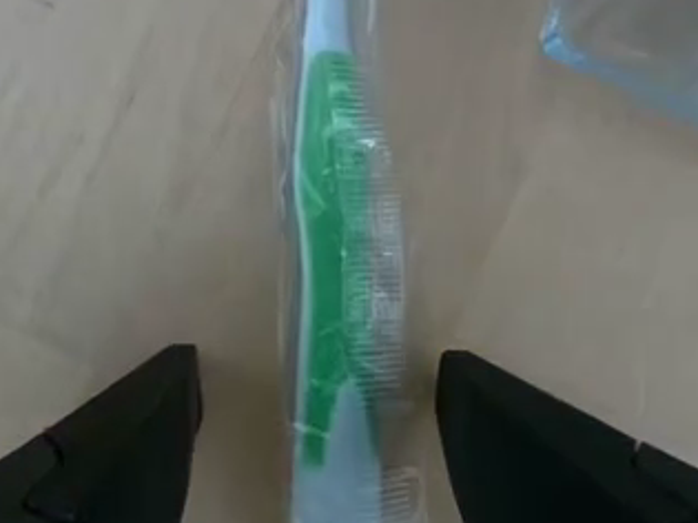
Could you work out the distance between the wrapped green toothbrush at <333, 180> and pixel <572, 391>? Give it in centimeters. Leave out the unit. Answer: 4.6
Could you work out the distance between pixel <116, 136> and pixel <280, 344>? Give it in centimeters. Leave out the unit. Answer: 3.7
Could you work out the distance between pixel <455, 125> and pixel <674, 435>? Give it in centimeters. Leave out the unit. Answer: 5.5
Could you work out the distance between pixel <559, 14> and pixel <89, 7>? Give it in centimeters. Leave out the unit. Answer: 6.7
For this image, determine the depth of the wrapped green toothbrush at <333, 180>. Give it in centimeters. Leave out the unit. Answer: 10.1
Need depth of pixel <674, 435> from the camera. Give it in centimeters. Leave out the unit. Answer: 11.1
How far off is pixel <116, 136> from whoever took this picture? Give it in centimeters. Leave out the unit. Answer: 9.6
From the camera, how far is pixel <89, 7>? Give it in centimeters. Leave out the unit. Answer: 9.6
